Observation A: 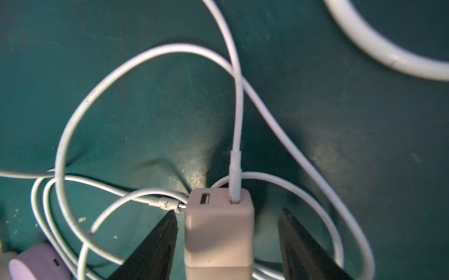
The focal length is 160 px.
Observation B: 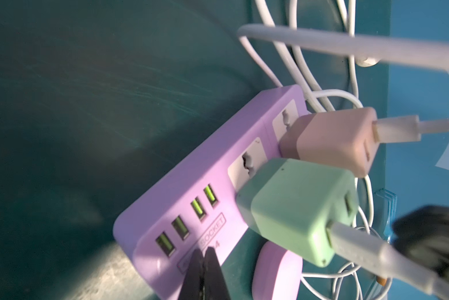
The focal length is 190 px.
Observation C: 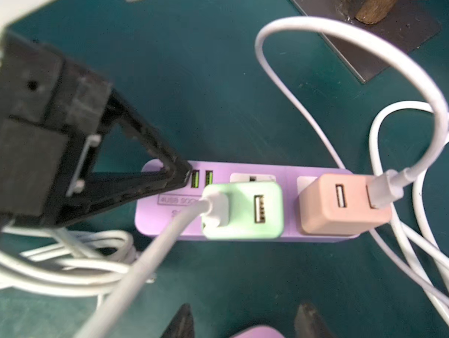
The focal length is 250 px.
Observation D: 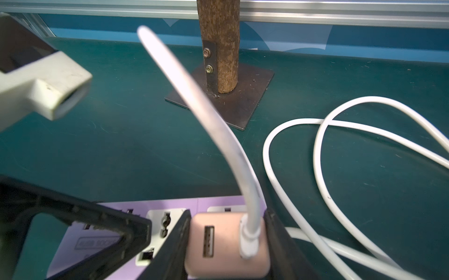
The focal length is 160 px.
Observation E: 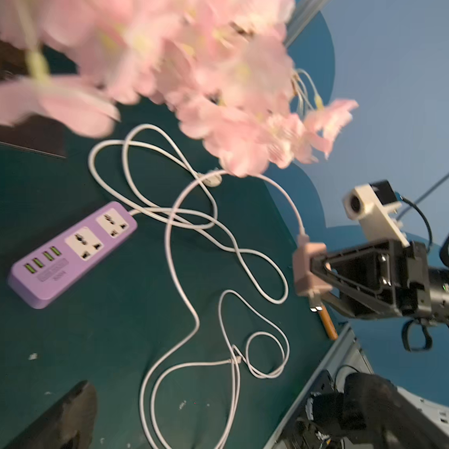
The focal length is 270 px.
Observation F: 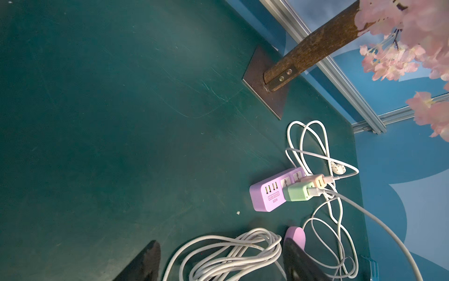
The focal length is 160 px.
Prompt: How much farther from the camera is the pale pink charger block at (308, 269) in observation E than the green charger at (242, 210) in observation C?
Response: 14.2 cm

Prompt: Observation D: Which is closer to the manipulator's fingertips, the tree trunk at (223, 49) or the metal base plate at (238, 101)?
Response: the metal base plate

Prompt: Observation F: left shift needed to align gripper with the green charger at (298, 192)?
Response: no

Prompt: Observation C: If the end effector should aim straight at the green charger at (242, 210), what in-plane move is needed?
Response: left by 0.4 cm / up by 1.8 cm

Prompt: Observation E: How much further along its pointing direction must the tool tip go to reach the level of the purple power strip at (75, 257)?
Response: roughly 20.5 cm

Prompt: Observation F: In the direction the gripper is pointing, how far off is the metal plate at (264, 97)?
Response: roughly 33.6 cm

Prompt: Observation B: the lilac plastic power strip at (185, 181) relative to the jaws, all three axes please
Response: left by 1.0 cm / up by 2.4 cm / forward by 2.0 cm

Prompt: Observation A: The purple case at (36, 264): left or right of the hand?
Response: left

